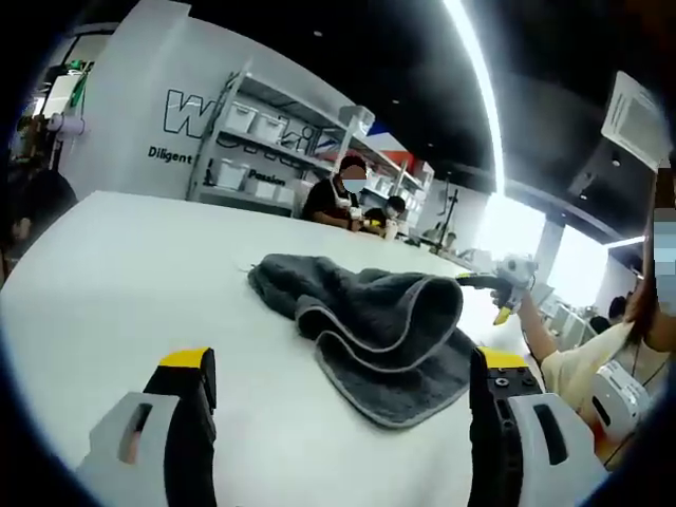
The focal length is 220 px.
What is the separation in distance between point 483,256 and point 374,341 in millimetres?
3649

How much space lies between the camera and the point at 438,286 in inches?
9.41

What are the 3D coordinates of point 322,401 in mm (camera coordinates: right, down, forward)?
(-17, 131, 167)

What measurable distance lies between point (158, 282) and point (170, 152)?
2364mm

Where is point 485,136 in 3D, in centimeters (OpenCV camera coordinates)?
(242.1, -197.1, 281.9)

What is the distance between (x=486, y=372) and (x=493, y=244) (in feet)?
20.36

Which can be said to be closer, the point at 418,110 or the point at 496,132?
the point at 496,132

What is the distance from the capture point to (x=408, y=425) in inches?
5.91

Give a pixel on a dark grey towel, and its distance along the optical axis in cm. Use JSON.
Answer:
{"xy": [370, 337], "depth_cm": 24.6}

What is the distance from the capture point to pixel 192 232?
0.44 meters

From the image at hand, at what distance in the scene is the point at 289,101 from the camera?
197.0 centimetres

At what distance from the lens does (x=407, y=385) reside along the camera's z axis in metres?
0.20

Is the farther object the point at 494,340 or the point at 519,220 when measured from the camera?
the point at 519,220

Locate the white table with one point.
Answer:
(127,285)

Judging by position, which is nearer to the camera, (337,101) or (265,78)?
(265,78)

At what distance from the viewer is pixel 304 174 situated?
305.0cm

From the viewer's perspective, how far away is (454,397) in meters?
0.20

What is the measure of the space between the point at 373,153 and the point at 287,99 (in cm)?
170.2

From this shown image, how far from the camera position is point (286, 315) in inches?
11.10
